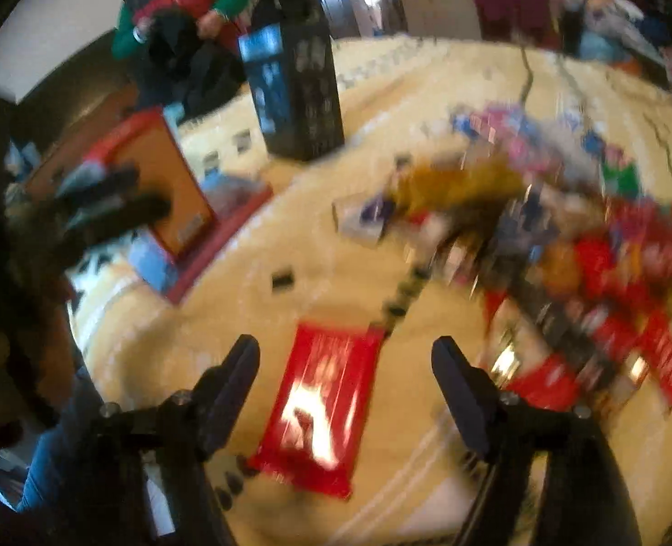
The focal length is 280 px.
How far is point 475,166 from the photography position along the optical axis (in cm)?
17.6

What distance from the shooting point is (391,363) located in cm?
16.9

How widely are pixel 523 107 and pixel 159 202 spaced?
517mm

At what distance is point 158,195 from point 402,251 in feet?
0.59

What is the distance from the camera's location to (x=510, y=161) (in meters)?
0.21

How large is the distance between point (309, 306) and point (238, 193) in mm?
188

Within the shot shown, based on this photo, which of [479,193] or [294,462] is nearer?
[294,462]

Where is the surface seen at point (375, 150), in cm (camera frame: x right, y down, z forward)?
(4.9, -15.4, 32.5)

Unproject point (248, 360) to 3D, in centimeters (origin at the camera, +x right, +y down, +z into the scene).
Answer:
(-3.3, 3.3, 9.8)

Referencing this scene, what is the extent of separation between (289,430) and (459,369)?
11.4cm

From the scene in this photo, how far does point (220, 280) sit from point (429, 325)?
7.45 inches

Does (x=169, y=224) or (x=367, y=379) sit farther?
(x=169, y=224)

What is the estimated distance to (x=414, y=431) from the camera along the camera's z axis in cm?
13.8

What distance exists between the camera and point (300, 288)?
0.733ft

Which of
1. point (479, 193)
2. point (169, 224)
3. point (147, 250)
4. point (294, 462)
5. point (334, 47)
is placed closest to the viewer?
point (294, 462)

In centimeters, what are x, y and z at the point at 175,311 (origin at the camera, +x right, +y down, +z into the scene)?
(-15.8, 3.7, 24.2)

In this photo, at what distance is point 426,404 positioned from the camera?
0.481 ft

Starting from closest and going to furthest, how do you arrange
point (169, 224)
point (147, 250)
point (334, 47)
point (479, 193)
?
point (479, 193) → point (169, 224) → point (147, 250) → point (334, 47)

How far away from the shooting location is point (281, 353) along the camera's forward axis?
7.51 inches

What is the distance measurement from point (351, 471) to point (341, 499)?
1.9 cm

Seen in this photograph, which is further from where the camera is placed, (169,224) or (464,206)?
(169,224)

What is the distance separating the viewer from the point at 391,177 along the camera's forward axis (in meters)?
0.28

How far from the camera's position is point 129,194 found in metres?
0.08
